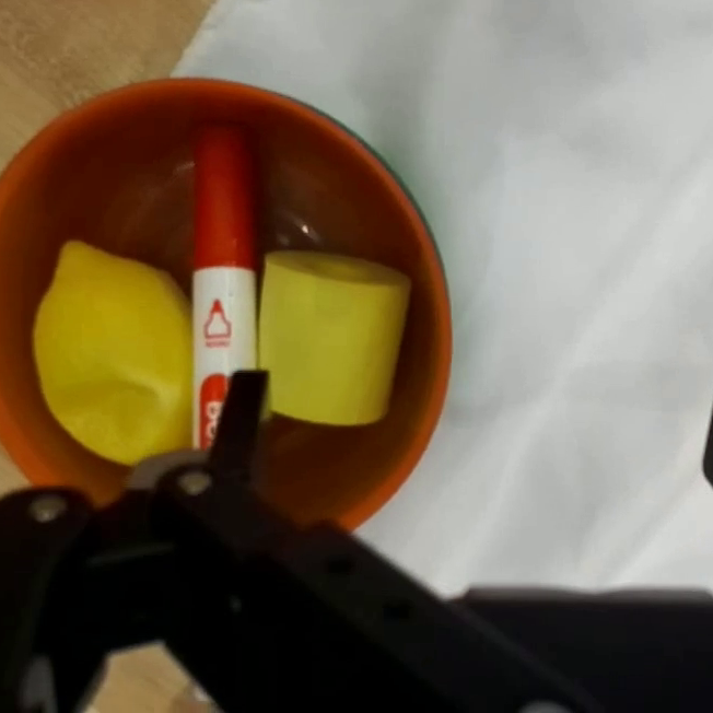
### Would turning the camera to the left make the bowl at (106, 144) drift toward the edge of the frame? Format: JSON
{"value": "no"}

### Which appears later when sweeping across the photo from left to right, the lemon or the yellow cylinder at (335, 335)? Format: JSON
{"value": "the yellow cylinder"}

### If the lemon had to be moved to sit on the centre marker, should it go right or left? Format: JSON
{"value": "right"}

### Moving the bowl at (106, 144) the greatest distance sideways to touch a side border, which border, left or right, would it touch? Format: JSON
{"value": "right"}

